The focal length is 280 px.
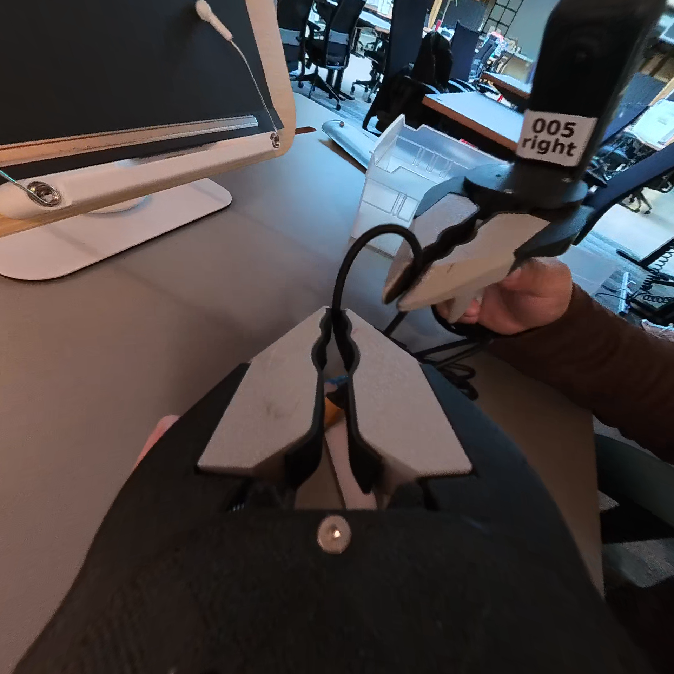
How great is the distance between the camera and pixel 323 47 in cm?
286.5

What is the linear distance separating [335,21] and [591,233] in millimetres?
3499

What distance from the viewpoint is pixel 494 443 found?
0.229ft

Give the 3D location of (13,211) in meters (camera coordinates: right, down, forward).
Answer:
(-0.163, -0.063, 0.142)

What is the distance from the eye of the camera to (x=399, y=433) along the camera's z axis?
0.07 meters

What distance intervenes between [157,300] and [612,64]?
1.034 ft

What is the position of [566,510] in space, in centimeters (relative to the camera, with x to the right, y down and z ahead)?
(18.0, 13.6, 22.1)

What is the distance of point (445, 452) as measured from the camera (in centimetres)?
6.8

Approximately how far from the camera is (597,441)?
14.22 inches

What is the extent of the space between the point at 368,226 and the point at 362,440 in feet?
1.08

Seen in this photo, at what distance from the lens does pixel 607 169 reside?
4440 mm

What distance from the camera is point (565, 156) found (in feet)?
0.59

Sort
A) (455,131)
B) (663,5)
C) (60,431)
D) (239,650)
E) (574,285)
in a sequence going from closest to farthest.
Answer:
1. (239,650)
2. (663,5)
3. (60,431)
4. (574,285)
5. (455,131)

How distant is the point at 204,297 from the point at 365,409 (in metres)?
0.22

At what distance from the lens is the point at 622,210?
4248 millimetres

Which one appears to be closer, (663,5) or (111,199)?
(663,5)

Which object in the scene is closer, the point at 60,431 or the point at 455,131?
the point at 60,431

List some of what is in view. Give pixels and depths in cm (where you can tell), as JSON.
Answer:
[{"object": "clear plastic bin", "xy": [401, 171]}, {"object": "grey table", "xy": [109, 346], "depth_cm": 19.9}, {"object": "black usb-c cable", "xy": [368, 237]}, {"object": "white stand", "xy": [109, 233], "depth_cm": 25.6}]
